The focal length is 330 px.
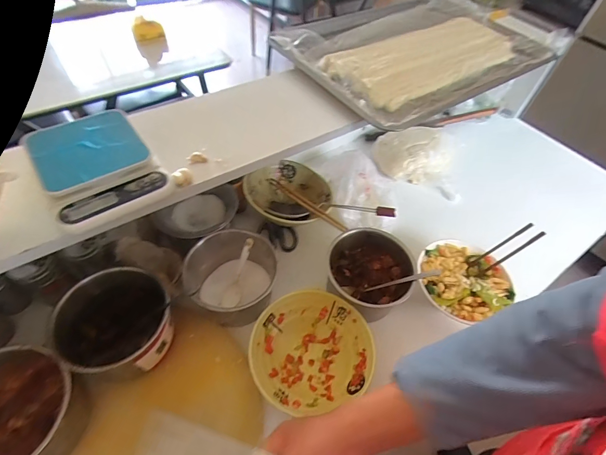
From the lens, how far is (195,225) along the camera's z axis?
2.066 feet

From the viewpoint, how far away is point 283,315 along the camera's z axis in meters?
0.57

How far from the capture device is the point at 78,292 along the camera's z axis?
1.554ft

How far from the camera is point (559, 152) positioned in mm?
940

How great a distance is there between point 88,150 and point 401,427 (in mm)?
498

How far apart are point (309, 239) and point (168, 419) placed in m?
0.40

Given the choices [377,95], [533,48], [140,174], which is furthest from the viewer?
[533,48]

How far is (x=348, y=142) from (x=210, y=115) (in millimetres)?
374

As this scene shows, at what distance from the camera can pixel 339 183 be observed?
709 millimetres

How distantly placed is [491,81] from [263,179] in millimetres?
509

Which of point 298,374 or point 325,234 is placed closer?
point 298,374

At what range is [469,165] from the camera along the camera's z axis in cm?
90.3

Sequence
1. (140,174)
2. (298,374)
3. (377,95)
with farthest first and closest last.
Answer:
1. (377,95)
2. (298,374)
3. (140,174)

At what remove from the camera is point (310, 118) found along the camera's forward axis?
649 millimetres

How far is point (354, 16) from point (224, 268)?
63.7 cm

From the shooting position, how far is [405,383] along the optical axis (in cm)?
33.3

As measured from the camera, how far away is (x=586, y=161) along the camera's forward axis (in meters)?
0.94

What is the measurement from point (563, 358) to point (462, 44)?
26.86 inches

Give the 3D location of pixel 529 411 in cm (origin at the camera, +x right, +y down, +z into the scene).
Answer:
(19.4, 15.7, 28.4)

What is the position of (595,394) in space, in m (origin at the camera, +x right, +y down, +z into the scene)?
(0.230, 0.131, 0.260)

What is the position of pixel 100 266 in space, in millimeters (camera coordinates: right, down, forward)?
(-361, 70, 590)

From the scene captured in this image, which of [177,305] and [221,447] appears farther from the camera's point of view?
[177,305]

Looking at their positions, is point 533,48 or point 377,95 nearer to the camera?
point 377,95
